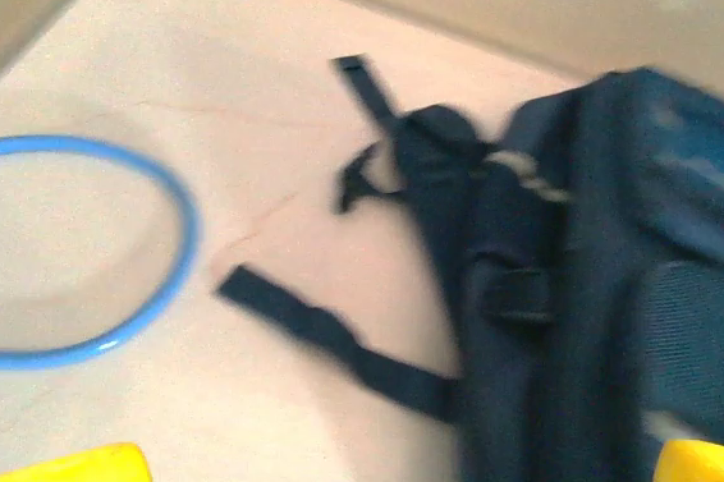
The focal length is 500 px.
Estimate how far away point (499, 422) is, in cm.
23.7
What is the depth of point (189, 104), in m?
0.352
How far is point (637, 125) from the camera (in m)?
0.303
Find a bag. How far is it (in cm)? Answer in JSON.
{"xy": [615, 244], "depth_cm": 25.9}
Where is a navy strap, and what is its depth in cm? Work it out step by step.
Location: (425, 391)
Opposite edges: (224, 281), (452, 406)
Span in the image = sqrt((452 - 224)^2 + (406 - 281)^2) = 260 px
Physical span: about 15.0 cm
Distance = focal length * physical span / span in the image = 500 * 15.0 / 260 = 28.8 cm
